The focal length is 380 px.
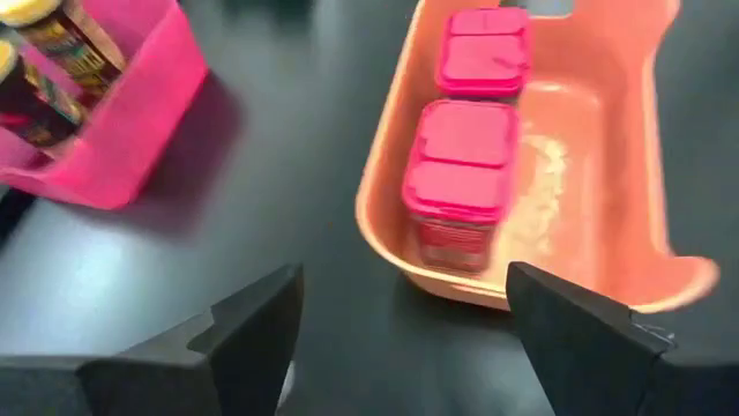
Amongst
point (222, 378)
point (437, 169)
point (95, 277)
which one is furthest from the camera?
point (95, 277)

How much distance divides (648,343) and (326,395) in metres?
0.191

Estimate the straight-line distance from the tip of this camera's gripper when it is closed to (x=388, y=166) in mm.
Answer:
101

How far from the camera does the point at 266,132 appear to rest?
12.51 inches

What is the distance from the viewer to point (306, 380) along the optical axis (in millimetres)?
221

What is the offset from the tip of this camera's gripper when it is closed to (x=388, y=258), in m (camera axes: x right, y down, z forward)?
(-0.003, 0.001, 0.052)

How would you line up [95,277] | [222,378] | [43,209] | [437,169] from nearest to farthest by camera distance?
[222,378], [437,169], [95,277], [43,209]

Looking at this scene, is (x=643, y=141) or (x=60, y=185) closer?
(x=643, y=141)

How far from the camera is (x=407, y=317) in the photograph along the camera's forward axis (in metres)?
0.228

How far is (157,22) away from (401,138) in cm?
27.5

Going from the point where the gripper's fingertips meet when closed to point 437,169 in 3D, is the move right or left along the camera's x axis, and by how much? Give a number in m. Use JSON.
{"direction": "right", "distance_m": 0.020}

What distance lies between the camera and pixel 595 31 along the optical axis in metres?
0.245

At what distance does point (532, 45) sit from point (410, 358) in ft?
0.756

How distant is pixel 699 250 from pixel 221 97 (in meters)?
0.380

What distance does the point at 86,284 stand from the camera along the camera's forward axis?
27.8cm

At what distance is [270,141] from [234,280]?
0.119 meters

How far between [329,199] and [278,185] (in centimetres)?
4.4

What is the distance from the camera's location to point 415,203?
0.560ft

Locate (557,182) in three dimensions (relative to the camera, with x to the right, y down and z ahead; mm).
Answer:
(123, -20, 249)

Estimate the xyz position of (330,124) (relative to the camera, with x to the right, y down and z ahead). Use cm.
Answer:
(-3.5, -7.2, 31.0)

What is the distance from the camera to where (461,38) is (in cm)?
21.0

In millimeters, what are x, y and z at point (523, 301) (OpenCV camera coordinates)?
(39, 23, 96)

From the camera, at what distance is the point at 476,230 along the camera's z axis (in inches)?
6.80

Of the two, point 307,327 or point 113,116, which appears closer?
point 307,327

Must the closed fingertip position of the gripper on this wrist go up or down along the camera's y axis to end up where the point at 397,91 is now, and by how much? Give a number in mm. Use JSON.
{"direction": "up", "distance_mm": 84}

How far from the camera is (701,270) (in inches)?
5.50

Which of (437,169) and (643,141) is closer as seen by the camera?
(437,169)
